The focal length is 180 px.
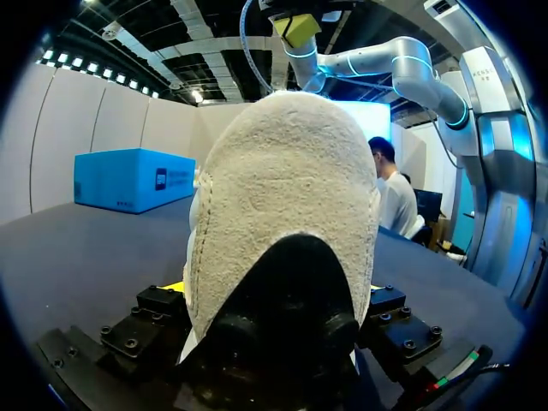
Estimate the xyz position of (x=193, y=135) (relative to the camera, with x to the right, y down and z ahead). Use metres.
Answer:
(-1.220, -1.150, 2.466)

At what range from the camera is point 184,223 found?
0.31 m

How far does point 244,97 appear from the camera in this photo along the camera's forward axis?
5.01 meters

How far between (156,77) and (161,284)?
6172 mm

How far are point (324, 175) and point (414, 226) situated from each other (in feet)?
3.42

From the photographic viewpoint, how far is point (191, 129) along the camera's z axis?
246.3cm

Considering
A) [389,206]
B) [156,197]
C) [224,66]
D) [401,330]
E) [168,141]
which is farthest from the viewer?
[224,66]

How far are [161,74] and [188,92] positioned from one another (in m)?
1.25

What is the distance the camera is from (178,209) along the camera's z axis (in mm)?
410

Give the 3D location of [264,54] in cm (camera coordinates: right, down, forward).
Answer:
(-20.9, -394.0, 333.6)

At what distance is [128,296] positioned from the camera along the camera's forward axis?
0.10 meters

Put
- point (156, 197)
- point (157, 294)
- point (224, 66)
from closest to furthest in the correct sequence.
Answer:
point (157, 294) → point (156, 197) → point (224, 66)

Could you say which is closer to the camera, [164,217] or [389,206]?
[164,217]

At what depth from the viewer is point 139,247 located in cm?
18.1

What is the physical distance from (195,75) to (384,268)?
606.9 centimetres

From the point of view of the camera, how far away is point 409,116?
3.03 m

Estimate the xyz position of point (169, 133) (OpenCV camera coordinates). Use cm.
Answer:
(-150.5, -111.5, 216.1)

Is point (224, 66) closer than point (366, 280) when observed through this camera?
No

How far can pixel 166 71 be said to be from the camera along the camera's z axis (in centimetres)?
342.1

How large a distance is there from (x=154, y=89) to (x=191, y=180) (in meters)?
5.80

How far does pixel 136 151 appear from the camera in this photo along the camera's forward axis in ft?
0.93

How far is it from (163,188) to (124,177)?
12.9 cm

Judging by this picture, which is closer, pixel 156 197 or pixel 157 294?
pixel 157 294
